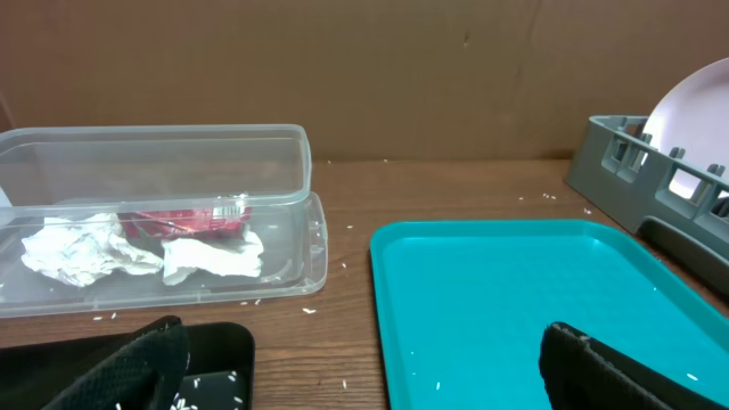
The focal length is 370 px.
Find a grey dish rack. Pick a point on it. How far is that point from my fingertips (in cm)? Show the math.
Where the fingertips would meet: at (362, 337), depth ≈ 9.5 cm
Grey dish rack: at (621, 174), depth ≈ 47.4 cm
Forward = object depth - fingertip depth = 47.4 - 9.5 = 37.9 cm
Right of the fingertips ≈ 33.1 cm
Down from the fingertips ≈ -7.4 cm
Straight-line distance = √(forward² + right² + down²) = √(37.9² + 33.1² + (-7.4)²) = 50.9 cm
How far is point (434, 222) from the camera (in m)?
0.43
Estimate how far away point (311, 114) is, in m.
0.58
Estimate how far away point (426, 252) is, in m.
0.41
